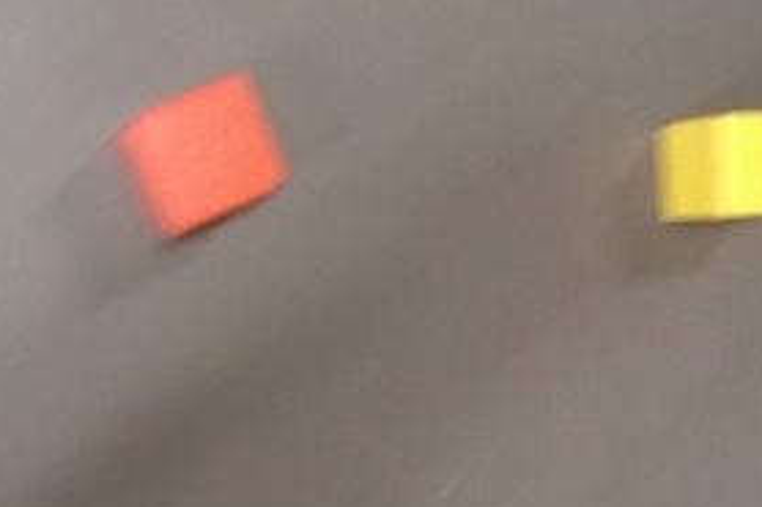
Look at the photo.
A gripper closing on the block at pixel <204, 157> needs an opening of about 0.06 m.
